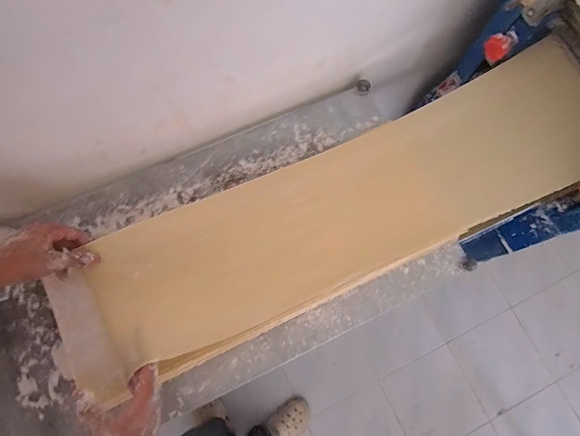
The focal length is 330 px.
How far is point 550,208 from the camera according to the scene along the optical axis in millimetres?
558

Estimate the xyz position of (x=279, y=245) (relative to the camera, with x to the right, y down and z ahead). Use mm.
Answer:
(-16, 45, 532)

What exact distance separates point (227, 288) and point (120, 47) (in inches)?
13.01

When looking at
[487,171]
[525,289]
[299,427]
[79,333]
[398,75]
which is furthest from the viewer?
[525,289]

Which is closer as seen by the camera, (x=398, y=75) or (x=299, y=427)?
(x=398, y=75)

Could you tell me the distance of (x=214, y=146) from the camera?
23.21 inches

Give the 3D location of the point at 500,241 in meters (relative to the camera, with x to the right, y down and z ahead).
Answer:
(0.454, 0.052, 0.695)

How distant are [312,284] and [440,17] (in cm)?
49.7

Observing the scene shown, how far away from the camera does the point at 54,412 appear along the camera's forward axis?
47.1 centimetres

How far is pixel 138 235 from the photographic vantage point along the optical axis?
516 millimetres

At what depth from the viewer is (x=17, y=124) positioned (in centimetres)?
40.7

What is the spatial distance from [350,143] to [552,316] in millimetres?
1244

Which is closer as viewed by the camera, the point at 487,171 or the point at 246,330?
the point at 246,330

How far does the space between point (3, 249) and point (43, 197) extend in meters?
0.15

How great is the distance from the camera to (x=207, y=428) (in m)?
1.01

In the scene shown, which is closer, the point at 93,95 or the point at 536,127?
the point at 93,95

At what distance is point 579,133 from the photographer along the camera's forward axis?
496mm

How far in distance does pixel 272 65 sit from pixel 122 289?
39.3 cm

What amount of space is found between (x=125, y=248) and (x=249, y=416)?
0.94 m

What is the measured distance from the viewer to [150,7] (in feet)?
1.16

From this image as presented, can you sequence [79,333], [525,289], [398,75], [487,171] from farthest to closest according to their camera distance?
1. [525,289]
2. [398,75]
3. [487,171]
4. [79,333]

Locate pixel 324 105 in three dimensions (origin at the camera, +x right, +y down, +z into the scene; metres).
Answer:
(0.065, -0.205, 0.619)

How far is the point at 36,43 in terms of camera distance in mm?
341
